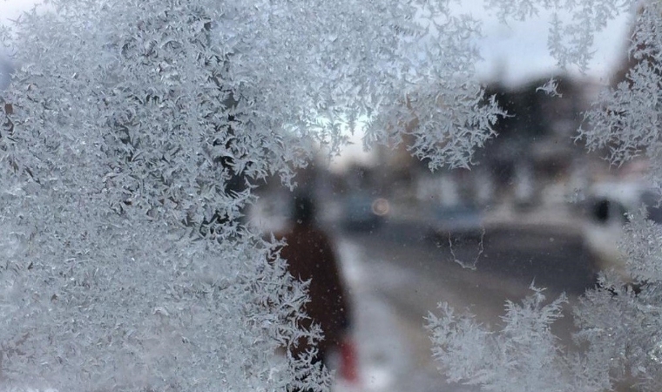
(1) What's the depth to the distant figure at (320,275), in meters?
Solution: 3.600 m
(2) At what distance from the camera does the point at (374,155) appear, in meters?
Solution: 3.475 m
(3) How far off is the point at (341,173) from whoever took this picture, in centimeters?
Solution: 350.4 cm
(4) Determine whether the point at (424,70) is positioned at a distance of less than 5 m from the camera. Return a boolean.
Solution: true
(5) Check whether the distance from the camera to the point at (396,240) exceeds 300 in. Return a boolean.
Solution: false
